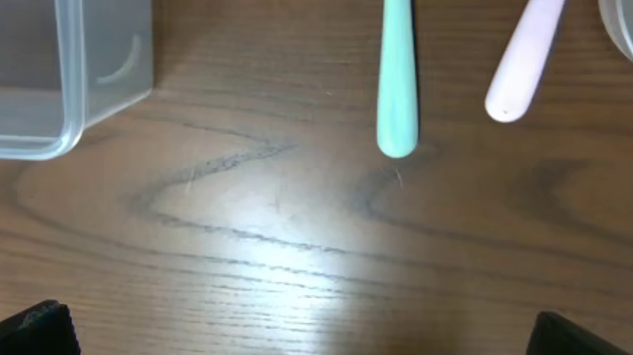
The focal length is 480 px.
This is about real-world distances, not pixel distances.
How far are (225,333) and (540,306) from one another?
20.0 cm

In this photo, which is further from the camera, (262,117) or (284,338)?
(284,338)

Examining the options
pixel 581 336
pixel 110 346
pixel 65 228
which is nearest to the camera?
pixel 581 336

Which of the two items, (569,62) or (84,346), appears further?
(84,346)

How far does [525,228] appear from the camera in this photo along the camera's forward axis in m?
0.275

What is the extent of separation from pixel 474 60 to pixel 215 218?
17.5 cm

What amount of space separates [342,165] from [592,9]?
148 millimetres

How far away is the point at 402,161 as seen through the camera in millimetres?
271

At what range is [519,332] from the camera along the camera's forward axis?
0.296m

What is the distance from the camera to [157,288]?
31.5 cm

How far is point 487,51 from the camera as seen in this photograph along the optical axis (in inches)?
9.77

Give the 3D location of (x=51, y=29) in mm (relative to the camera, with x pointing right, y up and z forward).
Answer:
(-154, 86, 266)

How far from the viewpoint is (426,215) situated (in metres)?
0.279

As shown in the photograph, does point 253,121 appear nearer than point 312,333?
Yes

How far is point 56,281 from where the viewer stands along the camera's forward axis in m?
0.323

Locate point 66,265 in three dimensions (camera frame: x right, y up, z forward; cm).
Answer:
(-17.2, -6.0, 31.8)

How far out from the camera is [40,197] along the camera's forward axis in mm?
304

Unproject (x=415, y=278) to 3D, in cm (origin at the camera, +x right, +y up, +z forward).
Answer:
(6.0, -6.1, 29.2)

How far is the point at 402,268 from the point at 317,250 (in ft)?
0.172

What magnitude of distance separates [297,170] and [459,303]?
5.06 inches

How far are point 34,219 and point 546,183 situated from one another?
320 mm

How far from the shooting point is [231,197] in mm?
289

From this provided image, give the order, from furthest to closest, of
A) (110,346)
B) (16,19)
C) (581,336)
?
(110,346), (16,19), (581,336)
